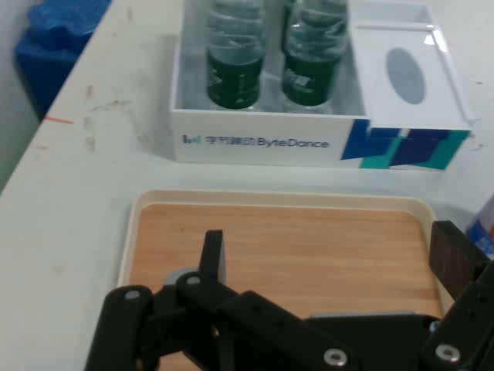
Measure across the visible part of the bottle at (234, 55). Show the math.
True span ≈ 5.8 cm
Edge pixels: (207, 55), (265, 55)
Span in pixels = 265 - 207 = 58 px
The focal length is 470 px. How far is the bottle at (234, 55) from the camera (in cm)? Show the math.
Depth = focal length × true span / span in pixels = 470 × 5.8 / 58 = 47.0 cm
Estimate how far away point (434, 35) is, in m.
0.550
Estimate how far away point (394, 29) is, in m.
0.551
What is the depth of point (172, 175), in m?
0.494
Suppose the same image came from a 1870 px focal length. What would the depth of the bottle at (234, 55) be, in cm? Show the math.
Depth = focal length × true span / span in pixels = 1870 × 5.8 / 58 = 187.0 cm
